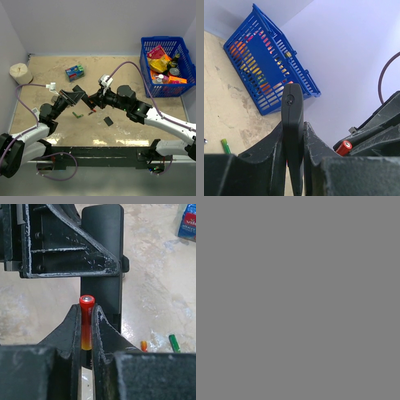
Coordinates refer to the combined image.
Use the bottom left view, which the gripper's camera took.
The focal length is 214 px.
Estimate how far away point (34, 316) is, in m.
0.448
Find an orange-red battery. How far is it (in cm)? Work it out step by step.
Pixel: (86, 316)
Opposite edges: (86, 295), (86, 349)
Size in the image = 349 − 295 = 54 px
Real size ≈ 3.6 cm
Depth = focal length × real size ÷ size in the image = 214 × 3.6 ÷ 54 = 14.3 cm
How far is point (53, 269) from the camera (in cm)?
19.6
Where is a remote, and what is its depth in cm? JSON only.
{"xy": [102, 221], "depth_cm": 18.2}
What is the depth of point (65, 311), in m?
0.440
